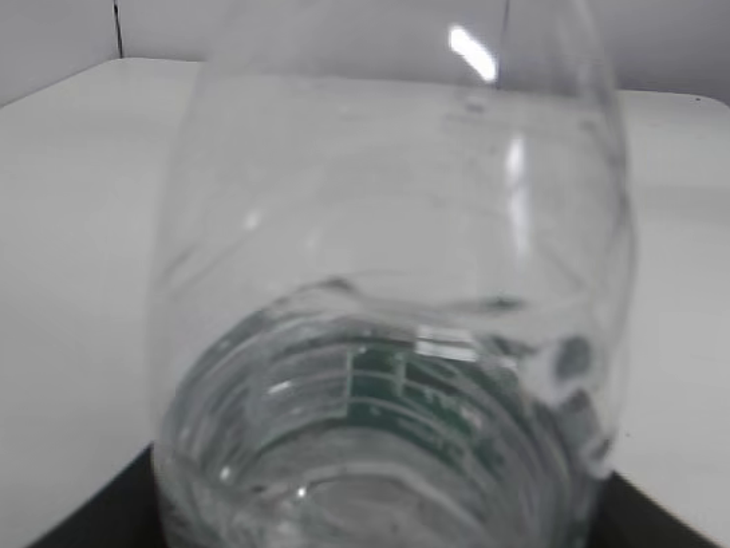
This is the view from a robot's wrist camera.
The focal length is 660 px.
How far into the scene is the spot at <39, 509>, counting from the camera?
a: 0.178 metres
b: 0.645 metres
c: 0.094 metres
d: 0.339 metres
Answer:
a
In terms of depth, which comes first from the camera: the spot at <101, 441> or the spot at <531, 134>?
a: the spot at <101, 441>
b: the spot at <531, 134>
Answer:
a
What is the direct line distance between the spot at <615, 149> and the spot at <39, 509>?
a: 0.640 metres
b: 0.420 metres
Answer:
b
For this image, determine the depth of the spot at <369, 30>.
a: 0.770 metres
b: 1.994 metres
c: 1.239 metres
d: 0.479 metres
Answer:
d
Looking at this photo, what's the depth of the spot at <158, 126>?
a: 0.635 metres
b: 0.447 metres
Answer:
b
